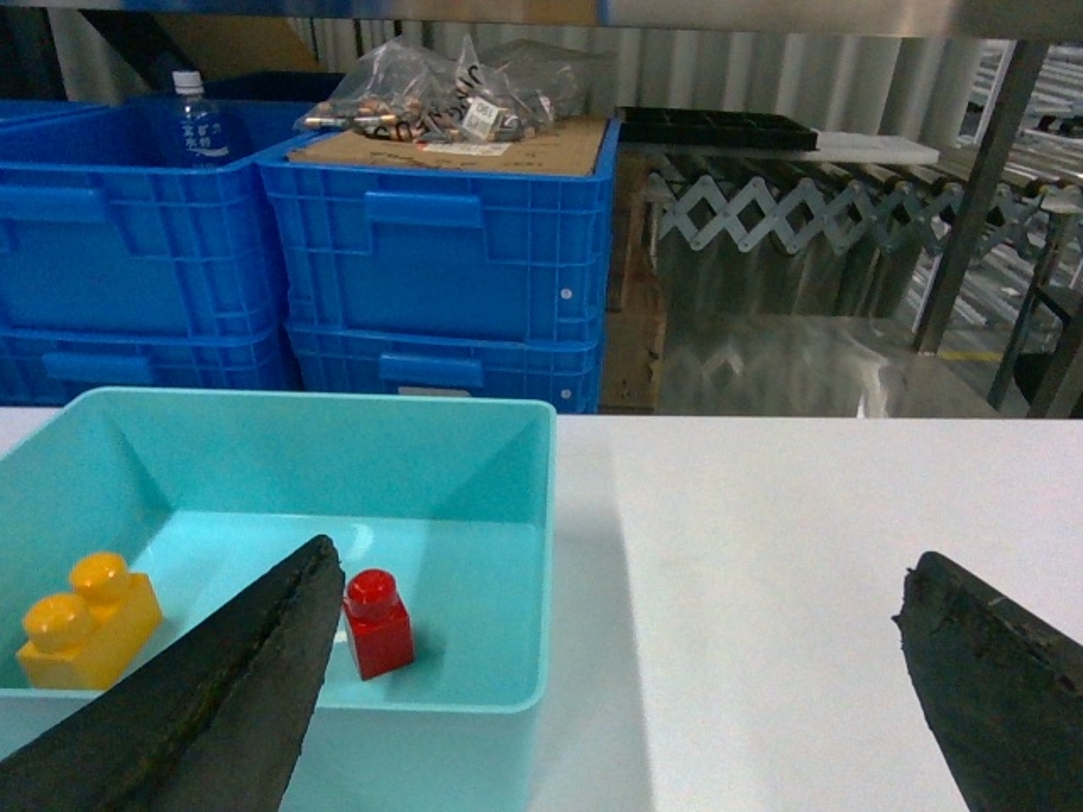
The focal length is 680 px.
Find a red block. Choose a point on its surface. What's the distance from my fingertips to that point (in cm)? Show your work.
Where the fingertips would meet: pixel (612, 576), depth ≈ 10.1 cm
Red block: pixel (378, 618), depth ≈ 35.8 cm
Forward = object depth - fingertip depth = 35.8 - 10.1 = 25.7 cm
Right of the fingertips ≈ -10.0 cm
Down from the fingertips ≈ 8.0 cm
Straight-line distance = sqrt(forward^2 + right^2 + down^2) = sqrt(25.7^2 + (-10.0)^2 + 8.0^2) = 28.7 cm
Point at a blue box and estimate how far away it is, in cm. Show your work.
Location: (423, 252)
Edge pixels: (287, 257), (609, 231)
Apparent size = sqrt((609 - 287)^2 + (257 - 231)^2) = 323 px
Physical size ≈ 30.3 cm
Distance from the camera = focal length * physical size / apparent size = 680 * 30.3 / 323 = 63.8 cm
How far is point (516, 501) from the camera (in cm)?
48.0
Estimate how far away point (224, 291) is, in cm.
62.5
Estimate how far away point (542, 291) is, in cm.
63.4
